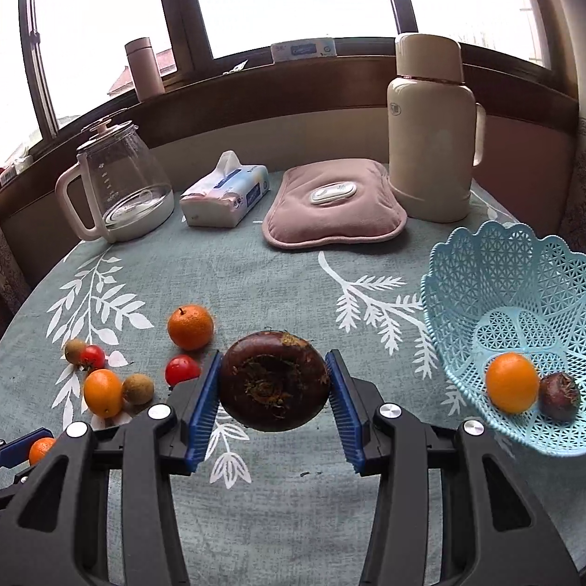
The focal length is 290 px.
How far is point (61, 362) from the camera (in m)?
0.248
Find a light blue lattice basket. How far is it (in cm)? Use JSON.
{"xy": [499, 288], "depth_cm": 20.2}
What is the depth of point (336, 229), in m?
0.296
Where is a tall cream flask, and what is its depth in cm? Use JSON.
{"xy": [437, 122], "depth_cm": 24.8}
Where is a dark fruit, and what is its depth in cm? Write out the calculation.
Pixel: (274, 380)
Opposite edges: (218, 381), (329, 381)
Size in the image = 329 - 218 = 111 px
Actual size ~ 4.0 cm
Depth = focal length * actual size / size in the image = 290 * 4.0 / 111 = 10.5 cm
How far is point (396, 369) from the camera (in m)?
0.186
